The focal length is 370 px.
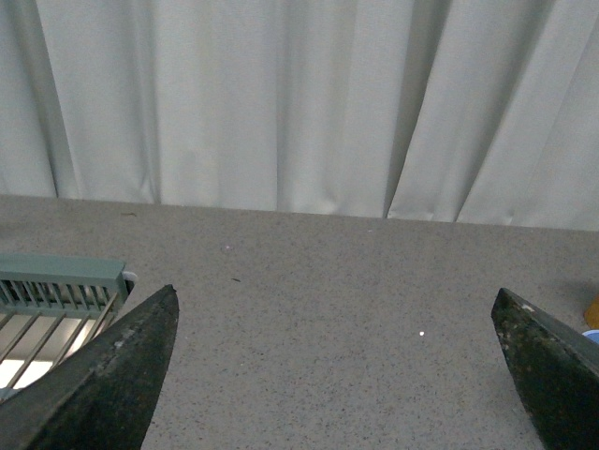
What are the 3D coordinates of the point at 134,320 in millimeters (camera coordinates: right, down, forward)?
(-36, 20, 82)

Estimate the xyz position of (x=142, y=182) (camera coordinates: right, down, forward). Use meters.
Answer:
(-0.271, -0.084, 0.644)

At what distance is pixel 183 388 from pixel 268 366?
0.287 feet

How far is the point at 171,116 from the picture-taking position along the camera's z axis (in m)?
0.57

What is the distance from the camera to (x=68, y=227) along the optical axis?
0.59 meters

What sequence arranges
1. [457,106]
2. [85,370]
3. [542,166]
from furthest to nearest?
1. [542,166]
2. [457,106]
3. [85,370]

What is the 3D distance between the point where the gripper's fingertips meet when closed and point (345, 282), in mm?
423

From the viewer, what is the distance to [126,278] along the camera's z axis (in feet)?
1.67

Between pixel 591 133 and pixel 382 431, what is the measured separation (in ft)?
1.80

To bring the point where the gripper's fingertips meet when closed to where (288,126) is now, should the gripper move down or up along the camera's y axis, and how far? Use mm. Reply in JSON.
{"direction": "up", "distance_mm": 180}

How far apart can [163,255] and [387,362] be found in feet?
1.12

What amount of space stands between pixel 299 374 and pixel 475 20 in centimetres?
48.8

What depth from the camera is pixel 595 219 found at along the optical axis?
65.6 cm

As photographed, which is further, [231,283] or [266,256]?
[266,256]

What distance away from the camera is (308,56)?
52.0cm

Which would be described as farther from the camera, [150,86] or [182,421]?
[150,86]

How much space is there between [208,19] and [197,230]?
30.2 centimetres

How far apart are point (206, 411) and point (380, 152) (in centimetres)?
43.1

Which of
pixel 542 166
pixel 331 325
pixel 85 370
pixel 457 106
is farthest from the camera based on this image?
pixel 542 166

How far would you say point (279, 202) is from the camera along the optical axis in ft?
2.14

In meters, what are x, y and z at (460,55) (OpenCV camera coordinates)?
(0.218, -0.236, 0.499)

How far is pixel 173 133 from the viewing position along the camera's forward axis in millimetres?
585

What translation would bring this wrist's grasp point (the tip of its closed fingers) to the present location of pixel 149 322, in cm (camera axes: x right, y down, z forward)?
(-4.3, 0.2, -2.0)

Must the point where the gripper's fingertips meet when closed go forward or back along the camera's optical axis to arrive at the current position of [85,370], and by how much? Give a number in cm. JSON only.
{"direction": "back", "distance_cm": 3.5}

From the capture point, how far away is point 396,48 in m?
0.50

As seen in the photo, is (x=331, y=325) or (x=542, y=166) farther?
(x=542, y=166)

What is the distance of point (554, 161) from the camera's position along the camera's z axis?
1.964 ft
